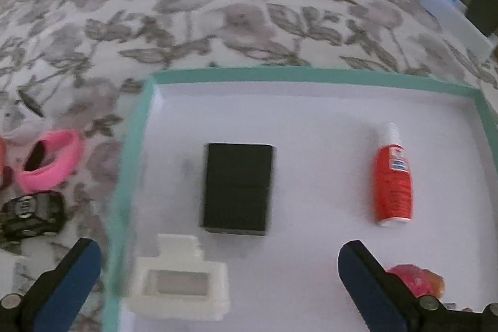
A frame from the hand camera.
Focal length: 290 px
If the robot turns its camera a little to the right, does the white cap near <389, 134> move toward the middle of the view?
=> Yes
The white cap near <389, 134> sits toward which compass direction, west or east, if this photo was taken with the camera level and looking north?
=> East
